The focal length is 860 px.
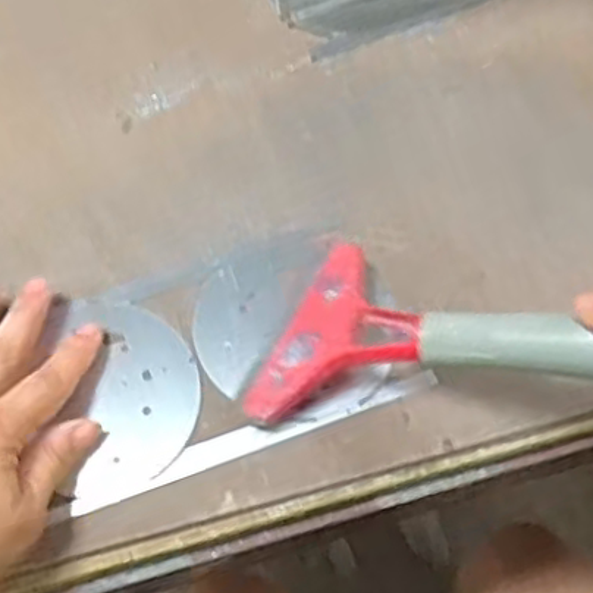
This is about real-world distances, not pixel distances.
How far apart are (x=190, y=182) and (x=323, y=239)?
0.078 metres

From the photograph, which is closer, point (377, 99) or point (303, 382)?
point (303, 382)

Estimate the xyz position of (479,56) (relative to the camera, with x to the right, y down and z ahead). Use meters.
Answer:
(0.105, -0.139, 0.513)

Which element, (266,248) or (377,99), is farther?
(377,99)

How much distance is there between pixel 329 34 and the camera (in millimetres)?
515

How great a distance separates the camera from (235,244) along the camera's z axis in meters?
0.435

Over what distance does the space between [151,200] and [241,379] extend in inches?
4.48

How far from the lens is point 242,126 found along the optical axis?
0.475 meters

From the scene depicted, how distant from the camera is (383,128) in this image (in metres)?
0.476

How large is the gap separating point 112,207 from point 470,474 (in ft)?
0.725

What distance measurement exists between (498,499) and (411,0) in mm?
532

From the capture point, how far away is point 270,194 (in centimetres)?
45.2

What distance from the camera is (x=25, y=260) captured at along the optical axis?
422 millimetres

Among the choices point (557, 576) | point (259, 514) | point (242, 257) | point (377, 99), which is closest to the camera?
point (259, 514)

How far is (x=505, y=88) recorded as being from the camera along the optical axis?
0.502m

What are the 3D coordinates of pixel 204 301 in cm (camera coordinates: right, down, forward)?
(-4.5, 0.3, 41.6)

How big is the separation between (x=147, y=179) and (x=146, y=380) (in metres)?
0.118

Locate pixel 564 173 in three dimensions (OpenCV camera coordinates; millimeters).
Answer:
(140, -64, 470)

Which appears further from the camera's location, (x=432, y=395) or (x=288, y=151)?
(x=288, y=151)

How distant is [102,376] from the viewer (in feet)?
1.278

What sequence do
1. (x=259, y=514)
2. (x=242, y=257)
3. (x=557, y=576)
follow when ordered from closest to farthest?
(x=259, y=514), (x=242, y=257), (x=557, y=576)

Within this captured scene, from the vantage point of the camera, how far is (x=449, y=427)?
38.8cm

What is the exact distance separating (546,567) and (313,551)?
30.9 centimetres
